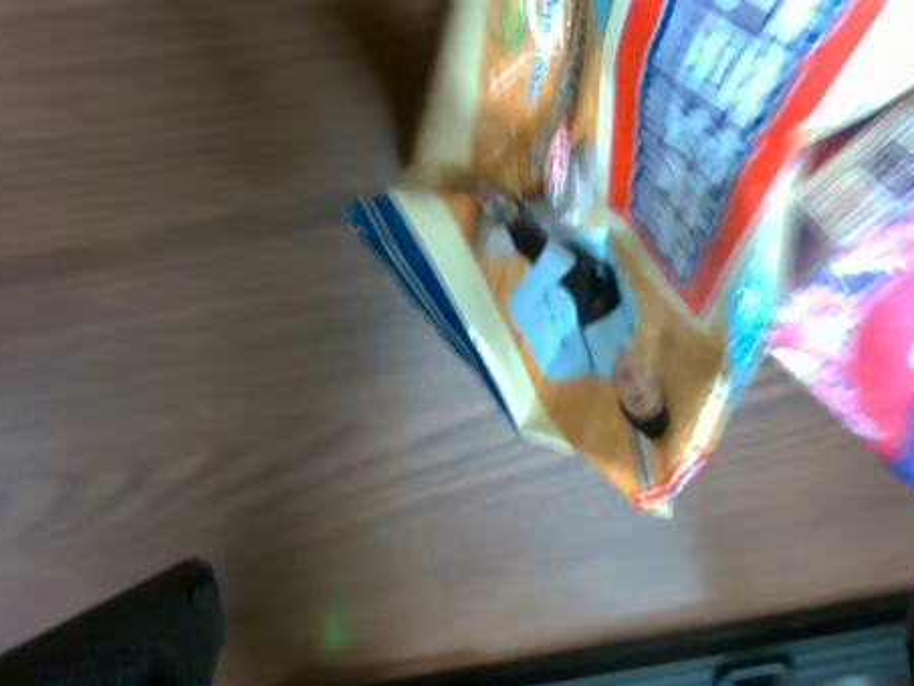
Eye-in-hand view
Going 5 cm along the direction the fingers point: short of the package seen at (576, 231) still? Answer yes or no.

Yes.

